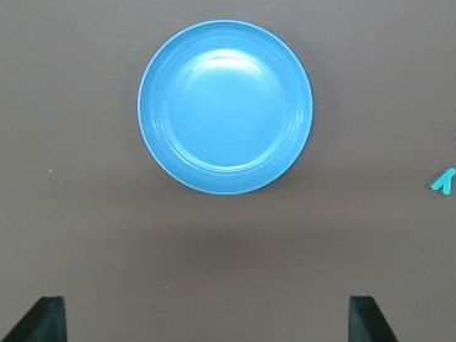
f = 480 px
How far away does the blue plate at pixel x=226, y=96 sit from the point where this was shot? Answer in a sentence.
Measured from the camera, the blue plate at pixel x=226, y=96 is 556 millimeters away.

